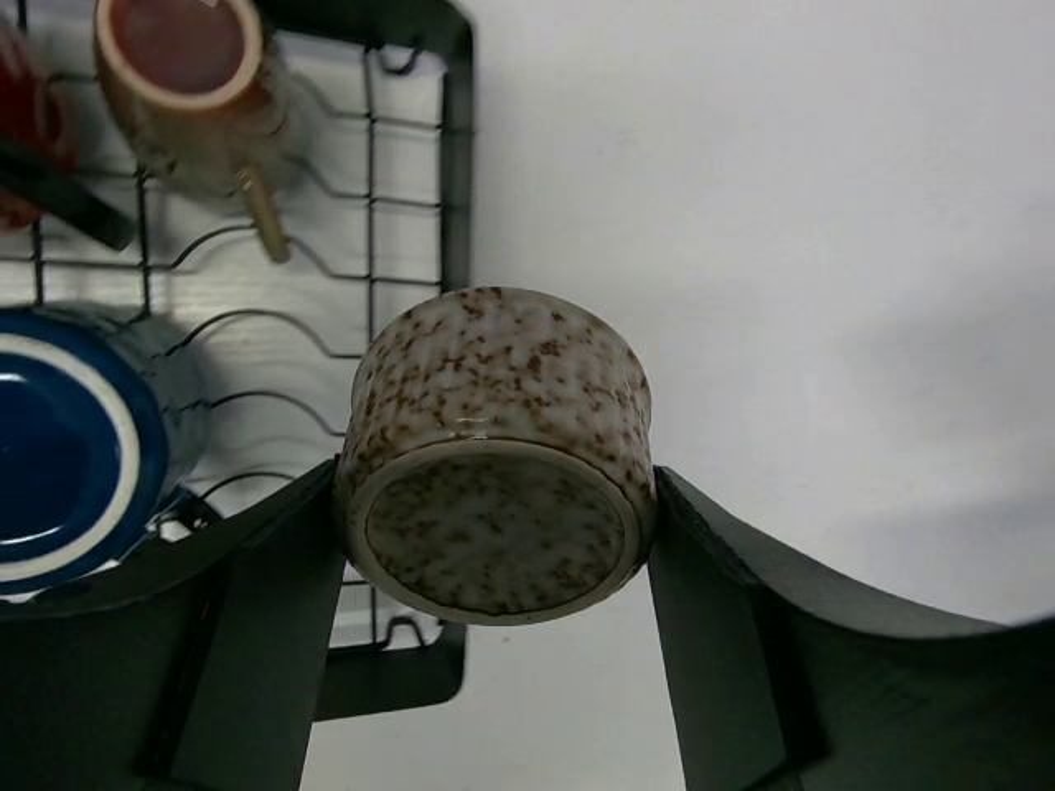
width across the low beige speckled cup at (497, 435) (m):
0.058
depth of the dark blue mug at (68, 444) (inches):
7.1
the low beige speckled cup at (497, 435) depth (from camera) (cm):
10.8
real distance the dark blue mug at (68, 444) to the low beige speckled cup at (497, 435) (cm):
14.4
